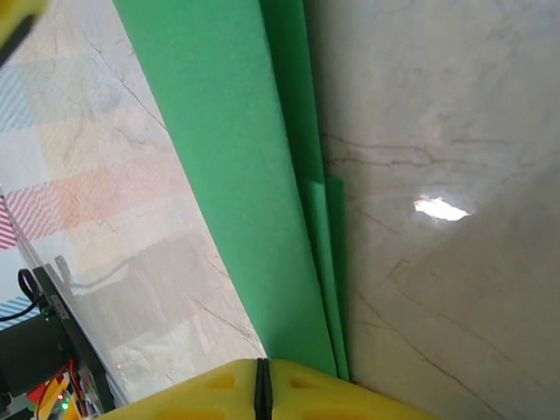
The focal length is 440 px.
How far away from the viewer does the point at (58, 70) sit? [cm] The camera is 16.5 centimeters from the point at (58, 70).
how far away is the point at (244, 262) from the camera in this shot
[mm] I'd say 83 millimeters.
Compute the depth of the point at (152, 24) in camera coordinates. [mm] That's 69 millimeters.
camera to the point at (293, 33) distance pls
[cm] That's 6.0 centimeters.
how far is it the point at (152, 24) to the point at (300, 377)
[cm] 6.5 centimeters or so.
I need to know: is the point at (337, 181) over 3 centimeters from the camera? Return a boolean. true
